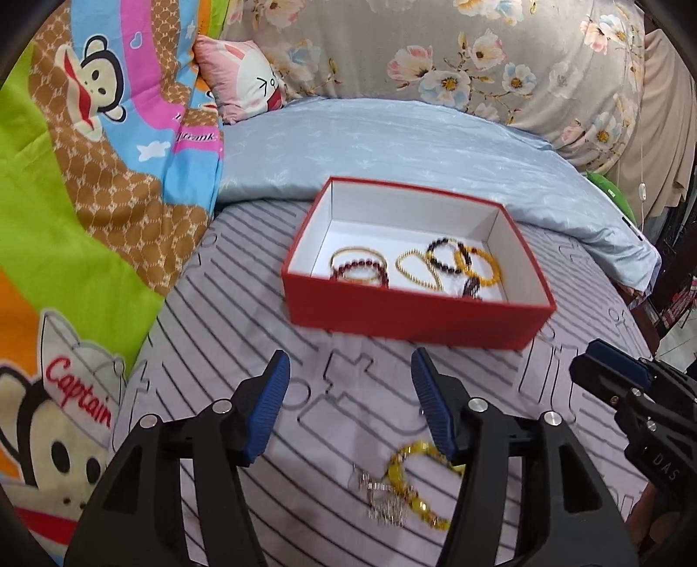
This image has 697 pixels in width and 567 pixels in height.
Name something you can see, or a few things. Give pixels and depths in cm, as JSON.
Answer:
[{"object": "box", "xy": [414, 314], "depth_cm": 19.8}]

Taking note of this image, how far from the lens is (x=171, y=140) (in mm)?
340

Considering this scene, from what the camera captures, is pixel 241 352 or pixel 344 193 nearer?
pixel 241 352

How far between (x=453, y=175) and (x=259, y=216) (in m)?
0.338

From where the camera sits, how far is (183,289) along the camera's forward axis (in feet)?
0.826

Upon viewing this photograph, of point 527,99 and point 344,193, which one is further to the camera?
point 527,99

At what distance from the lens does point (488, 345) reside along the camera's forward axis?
21.6 cm

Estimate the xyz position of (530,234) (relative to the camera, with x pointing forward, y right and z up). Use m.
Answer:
(0.368, 0.303, 0.081)

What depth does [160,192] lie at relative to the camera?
0.304 metres

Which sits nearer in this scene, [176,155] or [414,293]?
[414,293]

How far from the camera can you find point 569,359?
8.16 inches

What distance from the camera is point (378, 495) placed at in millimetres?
137

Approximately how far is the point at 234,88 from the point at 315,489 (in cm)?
93.2

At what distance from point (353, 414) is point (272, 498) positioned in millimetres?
88

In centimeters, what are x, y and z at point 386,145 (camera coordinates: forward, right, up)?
(51.7, 8.1, 29.6)

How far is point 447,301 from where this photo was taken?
181 millimetres

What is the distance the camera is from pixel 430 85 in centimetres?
84.0

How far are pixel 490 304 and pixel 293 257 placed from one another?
15.5cm
